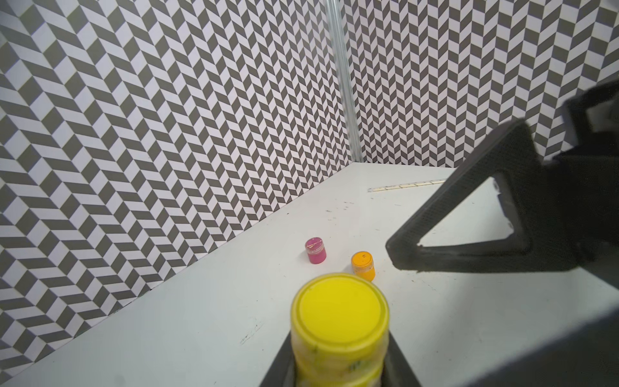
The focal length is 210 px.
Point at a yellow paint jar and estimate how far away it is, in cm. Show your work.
Pixel: (338, 355)
Opposite edges: (291, 330), (388, 330)
Size in the image = 388 - 291 = 97 px
Physical size: about 2.9 cm
Depth = focal length * physical size / size in the image = 210 * 2.9 / 97 = 6.3 cm
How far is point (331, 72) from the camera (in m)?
0.715
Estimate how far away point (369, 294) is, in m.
0.071
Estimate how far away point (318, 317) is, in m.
0.065
